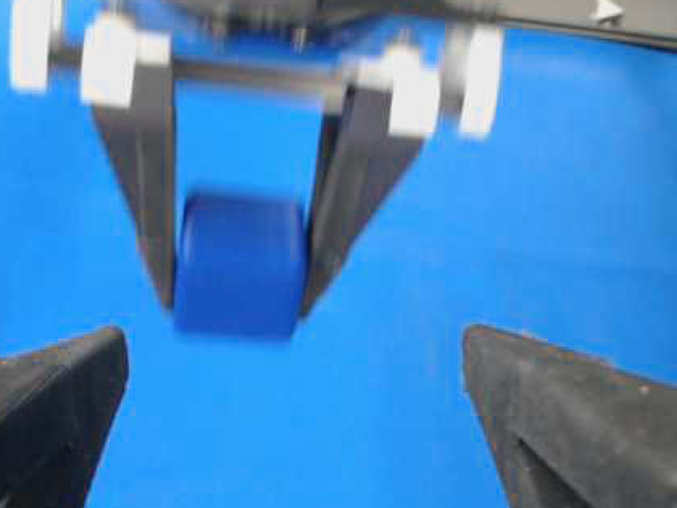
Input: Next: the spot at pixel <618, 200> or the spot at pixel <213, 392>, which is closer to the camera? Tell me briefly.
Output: Looks like the spot at pixel <213, 392>.
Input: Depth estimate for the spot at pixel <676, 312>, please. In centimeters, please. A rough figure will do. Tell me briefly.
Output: 57 centimeters, roughly.
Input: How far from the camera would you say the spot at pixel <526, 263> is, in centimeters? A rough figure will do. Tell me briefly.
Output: 58 centimeters or so.
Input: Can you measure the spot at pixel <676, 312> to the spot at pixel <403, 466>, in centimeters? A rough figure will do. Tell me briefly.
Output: Close to 20 centimeters.
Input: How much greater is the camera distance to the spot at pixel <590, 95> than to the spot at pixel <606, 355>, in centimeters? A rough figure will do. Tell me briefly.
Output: by 19 centimeters
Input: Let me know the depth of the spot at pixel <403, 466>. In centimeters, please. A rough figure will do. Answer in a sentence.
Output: I'd say 46 centimeters.
